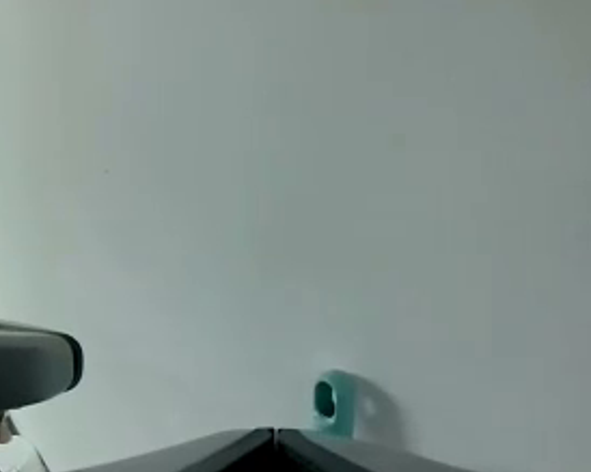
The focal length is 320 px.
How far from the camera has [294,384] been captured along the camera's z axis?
18.7 centimetres

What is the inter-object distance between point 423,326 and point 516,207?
66mm

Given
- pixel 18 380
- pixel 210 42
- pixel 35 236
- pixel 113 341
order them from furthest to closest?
pixel 35 236, pixel 113 341, pixel 210 42, pixel 18 380

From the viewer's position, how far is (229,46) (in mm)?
178

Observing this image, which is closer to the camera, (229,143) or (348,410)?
(348,410)

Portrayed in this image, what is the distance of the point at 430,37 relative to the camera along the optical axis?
12.3 centimetres

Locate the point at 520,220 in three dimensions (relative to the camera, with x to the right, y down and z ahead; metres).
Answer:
(0.090, -0.007, 0.116)

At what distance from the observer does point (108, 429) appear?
0.351m

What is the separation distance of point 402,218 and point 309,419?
13.2 centimetres

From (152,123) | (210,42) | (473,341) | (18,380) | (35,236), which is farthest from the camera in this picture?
(35,236)

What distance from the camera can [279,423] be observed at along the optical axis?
19.6cm

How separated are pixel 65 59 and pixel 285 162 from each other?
0.311 m

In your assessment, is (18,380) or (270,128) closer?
(18,380)

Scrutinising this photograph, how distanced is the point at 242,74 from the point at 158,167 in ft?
0.310

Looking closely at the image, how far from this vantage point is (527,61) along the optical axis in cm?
10.6

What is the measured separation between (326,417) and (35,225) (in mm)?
436

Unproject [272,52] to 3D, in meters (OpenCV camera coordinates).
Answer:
(-0.012, -0.099, 0.164)

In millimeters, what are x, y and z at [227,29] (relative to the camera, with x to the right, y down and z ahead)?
(-40, -125, 177)

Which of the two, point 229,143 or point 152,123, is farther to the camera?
point 152,123

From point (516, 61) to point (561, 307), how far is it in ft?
0.327

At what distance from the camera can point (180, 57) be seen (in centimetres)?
20.1

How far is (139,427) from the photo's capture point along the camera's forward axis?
0.303m

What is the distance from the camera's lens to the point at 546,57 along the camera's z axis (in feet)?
0.332
